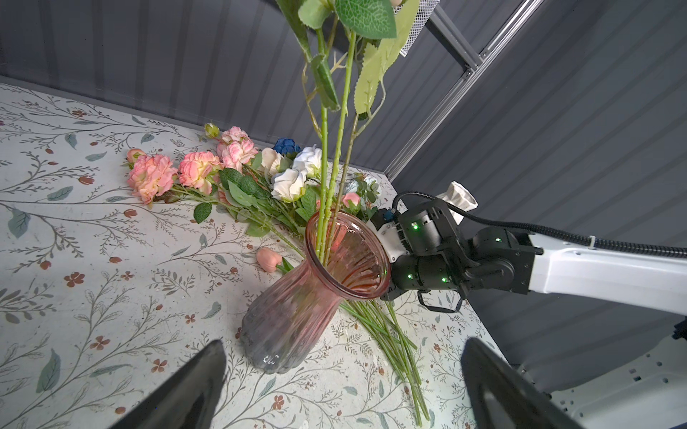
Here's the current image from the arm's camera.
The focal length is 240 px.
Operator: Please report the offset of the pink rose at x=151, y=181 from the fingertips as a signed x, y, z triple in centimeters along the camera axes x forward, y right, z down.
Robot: (25.1, -27.6, -9.7)
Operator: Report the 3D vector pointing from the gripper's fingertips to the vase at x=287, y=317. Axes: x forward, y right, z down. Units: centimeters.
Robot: (16.7, -6.0, 5.3)
